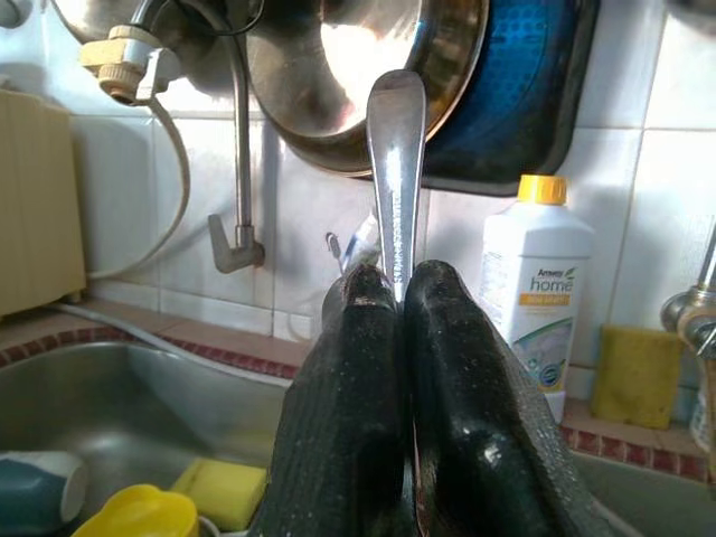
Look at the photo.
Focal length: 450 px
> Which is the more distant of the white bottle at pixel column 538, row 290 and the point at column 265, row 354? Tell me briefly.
The point at column 265, row 354, I'd say.
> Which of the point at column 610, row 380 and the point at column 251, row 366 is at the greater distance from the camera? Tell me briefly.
The point at column 251, row 366 is farther.
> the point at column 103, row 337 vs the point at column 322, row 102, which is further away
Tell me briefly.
The point at column 103, row 337 is more distant.
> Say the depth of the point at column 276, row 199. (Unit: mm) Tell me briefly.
Maybe 558 mm.
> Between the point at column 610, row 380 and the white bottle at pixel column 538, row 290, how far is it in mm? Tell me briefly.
Around 135 mm.
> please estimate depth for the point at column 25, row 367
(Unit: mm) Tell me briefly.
The point at column 25, row 367 sits about 517 mm away.
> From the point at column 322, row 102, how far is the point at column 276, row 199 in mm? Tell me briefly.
It comes to 158 mm.
